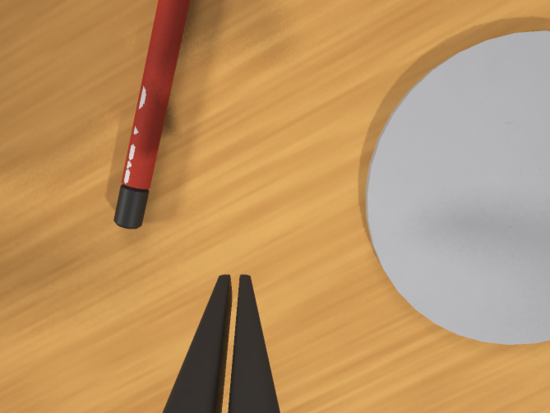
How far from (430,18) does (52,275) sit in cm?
13.3

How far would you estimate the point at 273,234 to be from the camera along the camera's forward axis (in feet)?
0.468

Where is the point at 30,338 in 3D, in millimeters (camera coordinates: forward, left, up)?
(150, 77, -42)

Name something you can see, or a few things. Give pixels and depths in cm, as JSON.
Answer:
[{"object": "coaster", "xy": [482, 191], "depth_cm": 13.5}, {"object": "pen", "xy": [152, 106], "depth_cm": 12.9}]

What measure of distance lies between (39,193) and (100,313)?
4.0 cm

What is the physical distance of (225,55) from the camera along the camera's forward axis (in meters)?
0.134

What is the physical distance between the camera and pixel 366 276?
0.144 metres

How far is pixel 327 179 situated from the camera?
139 mm

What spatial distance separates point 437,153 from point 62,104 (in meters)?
0.107

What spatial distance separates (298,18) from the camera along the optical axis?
132 millimetres

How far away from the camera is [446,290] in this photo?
0.460ft

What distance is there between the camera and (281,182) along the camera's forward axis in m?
0.140

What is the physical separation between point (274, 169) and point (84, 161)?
5.6 centimetres

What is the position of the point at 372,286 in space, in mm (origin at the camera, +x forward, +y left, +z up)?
(145, -30, -24)

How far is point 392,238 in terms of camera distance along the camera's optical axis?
0.138 metres
